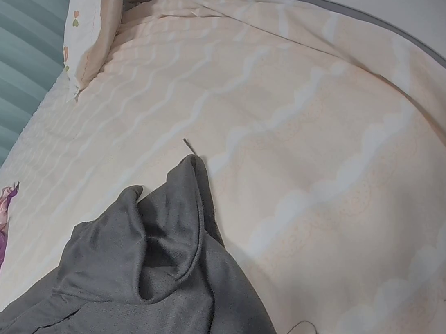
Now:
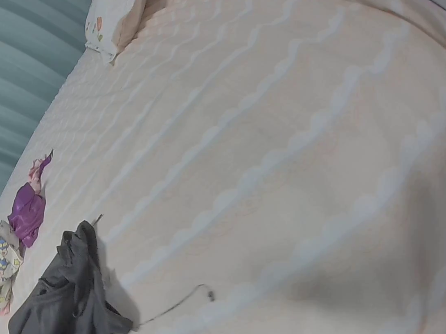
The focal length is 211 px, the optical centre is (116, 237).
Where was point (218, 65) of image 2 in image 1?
[153, 143]
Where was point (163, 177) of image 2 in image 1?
hidden
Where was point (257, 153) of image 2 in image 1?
hidden
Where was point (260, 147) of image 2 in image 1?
hidden
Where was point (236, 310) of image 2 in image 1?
out of view
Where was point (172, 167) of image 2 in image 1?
hidden
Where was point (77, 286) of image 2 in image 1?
out of view
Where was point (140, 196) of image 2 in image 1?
hidden
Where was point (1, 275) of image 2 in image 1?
out of view
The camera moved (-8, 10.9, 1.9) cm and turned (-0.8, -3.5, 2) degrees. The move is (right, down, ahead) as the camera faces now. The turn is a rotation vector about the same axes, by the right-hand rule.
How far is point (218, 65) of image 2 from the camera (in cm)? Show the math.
In image 1: (153, 143)
Lens distortion: too large to triangulate
Estimated depth ≈ 21.3 cm
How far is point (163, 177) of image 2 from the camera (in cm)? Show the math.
In image 1: hidden, so can't triangulate
Estimated depth ≈ 24.8 cm
